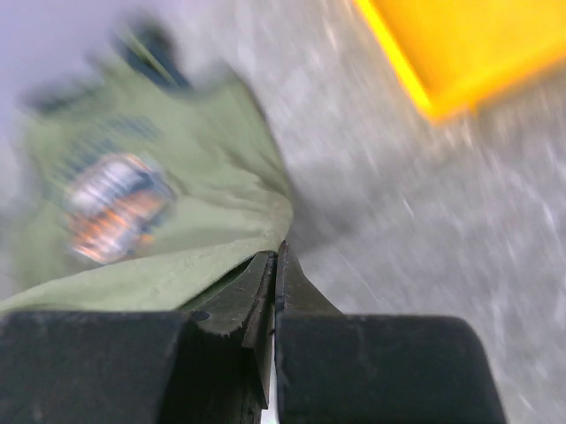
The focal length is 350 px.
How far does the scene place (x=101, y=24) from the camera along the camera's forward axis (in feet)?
1.73

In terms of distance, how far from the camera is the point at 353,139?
376mm

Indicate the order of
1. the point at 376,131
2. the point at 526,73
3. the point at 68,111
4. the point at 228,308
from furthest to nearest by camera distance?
the point at 68,111
the point at 376,131
the point at 526,73
the point at 228,308

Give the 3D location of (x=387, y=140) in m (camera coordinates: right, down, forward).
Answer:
(0.102, -0.073, 0.363)

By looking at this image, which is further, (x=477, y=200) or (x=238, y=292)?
(x=477, y=200)

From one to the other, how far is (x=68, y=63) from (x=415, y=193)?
585 millimetres

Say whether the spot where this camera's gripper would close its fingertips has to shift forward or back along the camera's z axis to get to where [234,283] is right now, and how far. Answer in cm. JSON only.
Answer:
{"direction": "back", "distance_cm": 4.8}

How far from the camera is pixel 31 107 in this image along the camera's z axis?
586 millimetres

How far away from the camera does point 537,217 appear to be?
302mm

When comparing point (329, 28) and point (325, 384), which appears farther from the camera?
point (329, 28)

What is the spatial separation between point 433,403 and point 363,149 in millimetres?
357

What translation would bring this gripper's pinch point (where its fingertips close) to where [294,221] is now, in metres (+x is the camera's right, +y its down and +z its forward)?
(0.010, -0.006, 0.232)

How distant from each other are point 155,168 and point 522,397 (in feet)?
1.52

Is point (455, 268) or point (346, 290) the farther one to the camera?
point (346, 290)

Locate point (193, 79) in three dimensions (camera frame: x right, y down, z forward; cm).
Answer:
(-13.3, -17.8, 47.4)

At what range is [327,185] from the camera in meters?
0.38

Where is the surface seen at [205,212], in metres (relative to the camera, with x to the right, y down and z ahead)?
(-0.099, 0.003, 0.407)

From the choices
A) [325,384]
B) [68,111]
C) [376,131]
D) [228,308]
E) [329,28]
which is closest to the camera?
[325,384]

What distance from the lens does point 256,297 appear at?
9.0cm

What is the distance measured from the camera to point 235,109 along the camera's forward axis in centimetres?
43.7

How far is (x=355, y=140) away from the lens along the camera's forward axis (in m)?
0.38

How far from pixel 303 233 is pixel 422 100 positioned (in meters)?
0.17

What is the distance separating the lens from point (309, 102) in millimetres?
404

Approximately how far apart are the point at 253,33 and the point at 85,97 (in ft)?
1.00

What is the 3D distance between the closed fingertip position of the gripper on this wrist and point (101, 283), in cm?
22.1

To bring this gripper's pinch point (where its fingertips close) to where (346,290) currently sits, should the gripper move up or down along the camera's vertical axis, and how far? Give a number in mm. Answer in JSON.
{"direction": "down", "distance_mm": 62}

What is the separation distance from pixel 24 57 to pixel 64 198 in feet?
0.76
